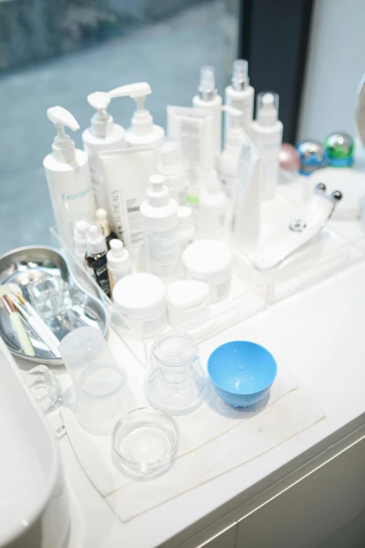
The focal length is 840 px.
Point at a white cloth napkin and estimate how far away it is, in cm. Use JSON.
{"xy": [198, 446], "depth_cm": 100.2}
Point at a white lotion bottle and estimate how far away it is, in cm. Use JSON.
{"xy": [68, 178], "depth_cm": 114.4}
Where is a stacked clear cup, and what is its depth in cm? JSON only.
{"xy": [96, 380], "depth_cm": 105.4}
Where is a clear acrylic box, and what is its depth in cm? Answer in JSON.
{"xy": [203, 323], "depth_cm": 113.5}
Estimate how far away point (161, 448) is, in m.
1.003
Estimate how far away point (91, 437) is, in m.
1.020
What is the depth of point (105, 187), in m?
1.182
